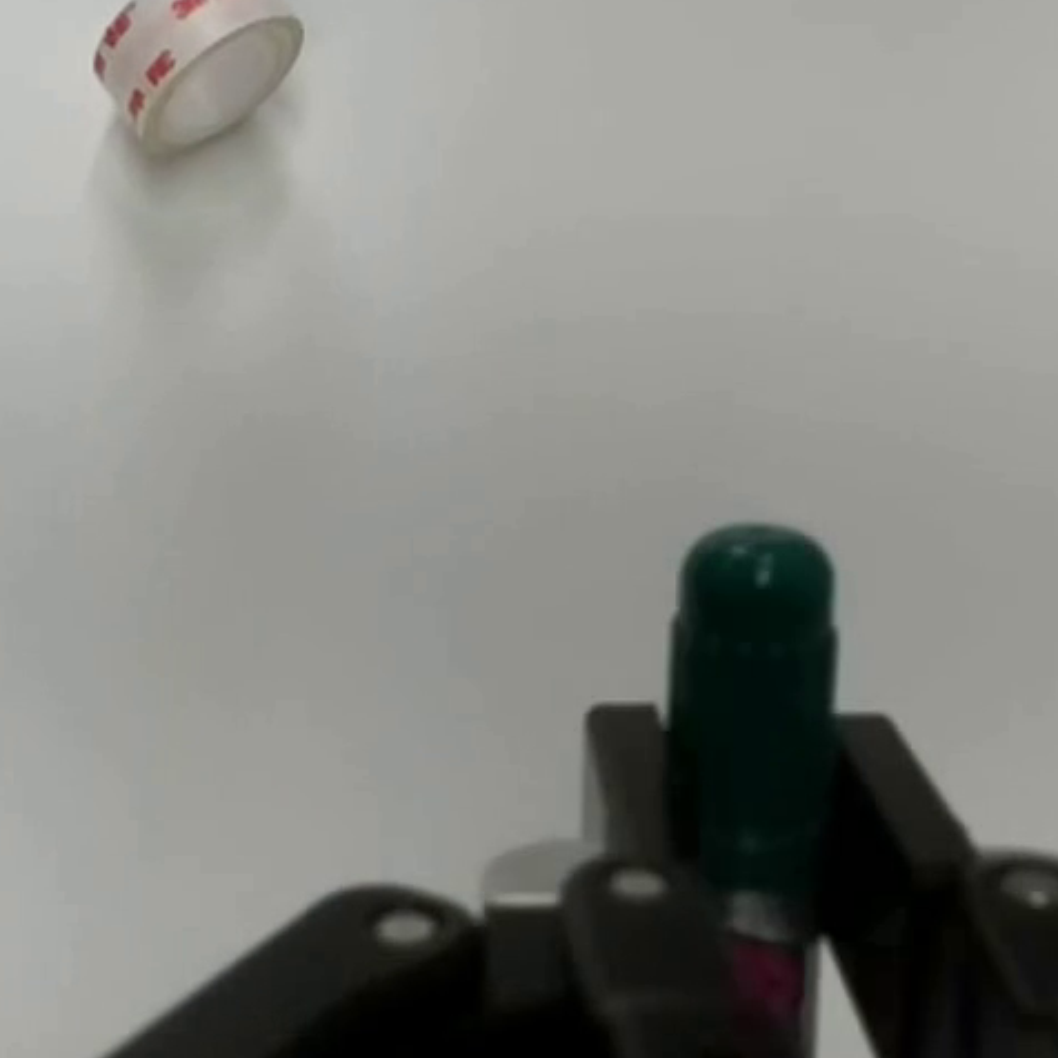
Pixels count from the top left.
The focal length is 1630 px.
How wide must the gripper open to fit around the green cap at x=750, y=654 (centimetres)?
1.6 centimetres.
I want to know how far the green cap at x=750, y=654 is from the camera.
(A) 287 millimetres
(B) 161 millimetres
(B) 161 millimetres
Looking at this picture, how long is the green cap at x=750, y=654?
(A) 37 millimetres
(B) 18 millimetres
(A) 37 millimetres
